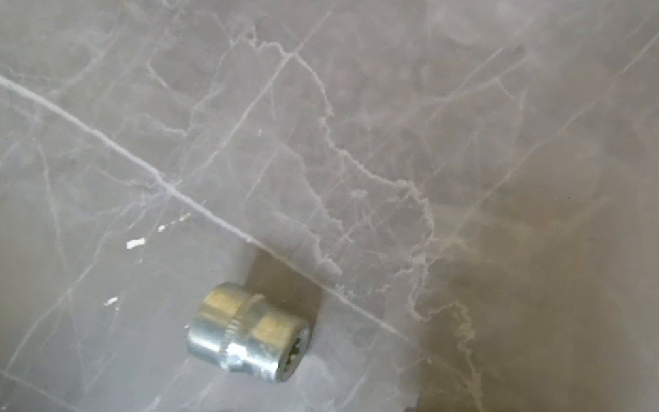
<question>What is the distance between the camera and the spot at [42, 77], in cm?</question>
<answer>The camera is 16.7 centimetres from the spot at [42, 77].</answer>
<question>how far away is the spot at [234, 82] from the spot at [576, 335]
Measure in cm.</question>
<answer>I'd say 11.0 centimetres.</answer>
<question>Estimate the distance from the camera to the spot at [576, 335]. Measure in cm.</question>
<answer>I'd say 9.8 centimetres.</answer>
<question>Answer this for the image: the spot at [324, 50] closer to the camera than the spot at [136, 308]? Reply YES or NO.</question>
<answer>YES</answer>
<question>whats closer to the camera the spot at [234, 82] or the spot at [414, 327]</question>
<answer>The closer one is the spot at [414, 327].</answer>
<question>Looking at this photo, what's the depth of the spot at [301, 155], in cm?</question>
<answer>The depth is 12.9 centimetres.</answer>
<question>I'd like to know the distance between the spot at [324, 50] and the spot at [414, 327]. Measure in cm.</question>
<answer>Estimated: 7.2 centimetres.</answer>
